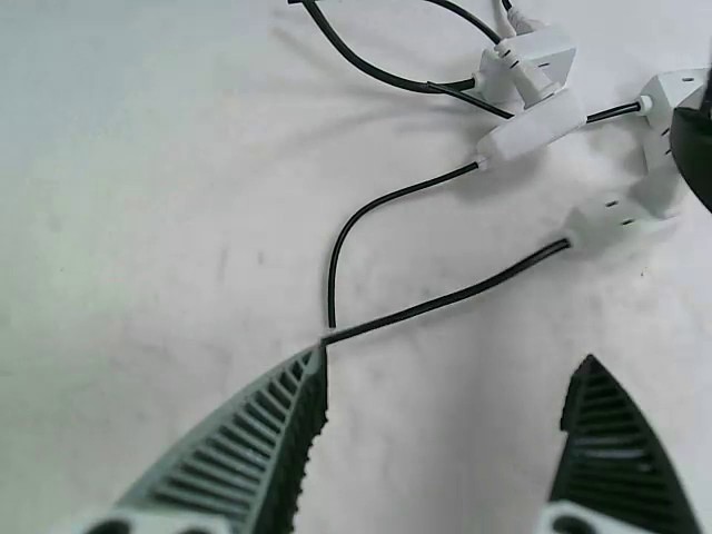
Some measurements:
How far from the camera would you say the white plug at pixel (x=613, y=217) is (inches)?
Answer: 9.3
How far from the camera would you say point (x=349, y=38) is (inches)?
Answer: 10.9
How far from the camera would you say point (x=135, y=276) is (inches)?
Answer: 9.0
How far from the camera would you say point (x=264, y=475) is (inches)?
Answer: 3.5
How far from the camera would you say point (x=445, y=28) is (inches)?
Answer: 11.1
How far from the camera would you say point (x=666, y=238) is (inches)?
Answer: 9.5
